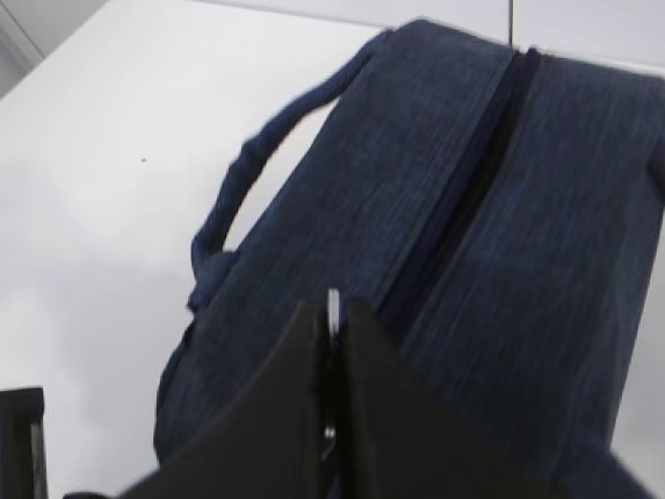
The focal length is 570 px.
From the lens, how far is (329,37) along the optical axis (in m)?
0.574

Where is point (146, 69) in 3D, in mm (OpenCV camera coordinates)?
(-205, -200, 624)

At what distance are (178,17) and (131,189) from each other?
26.8 centimetres

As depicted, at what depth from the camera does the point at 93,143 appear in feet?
1.874

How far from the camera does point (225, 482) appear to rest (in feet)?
0.205

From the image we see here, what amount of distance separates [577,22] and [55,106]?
53.1 centimetres

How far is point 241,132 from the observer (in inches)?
20.68

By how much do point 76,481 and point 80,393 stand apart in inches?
2.33

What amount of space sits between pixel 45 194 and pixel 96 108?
117mm

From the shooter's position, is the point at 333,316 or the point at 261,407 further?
the point at 333,316

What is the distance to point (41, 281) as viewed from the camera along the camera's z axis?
481mm

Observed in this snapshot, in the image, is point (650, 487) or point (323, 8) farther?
point (323, 8)

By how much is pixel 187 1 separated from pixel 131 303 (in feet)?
1.370

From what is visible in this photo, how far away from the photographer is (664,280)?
351 millimetres

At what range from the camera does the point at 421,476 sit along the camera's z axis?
6.3 centimetres

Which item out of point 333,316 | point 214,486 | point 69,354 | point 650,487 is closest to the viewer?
point 214,486

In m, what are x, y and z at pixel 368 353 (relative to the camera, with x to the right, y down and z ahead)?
(0.006, 0.017, 0.094)

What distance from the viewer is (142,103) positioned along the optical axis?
1.930 ft

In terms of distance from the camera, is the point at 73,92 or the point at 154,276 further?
the point at 73,92

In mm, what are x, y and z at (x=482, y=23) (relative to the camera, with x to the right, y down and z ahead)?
(132, -200, 495)

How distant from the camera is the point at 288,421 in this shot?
0.076 metres

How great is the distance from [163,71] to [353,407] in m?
0.604

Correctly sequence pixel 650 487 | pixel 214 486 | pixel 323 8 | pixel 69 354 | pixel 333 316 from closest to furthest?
pixel 214 486
pixel 333 316
pixel 650 487
pixel 69 354
pixel 323 8
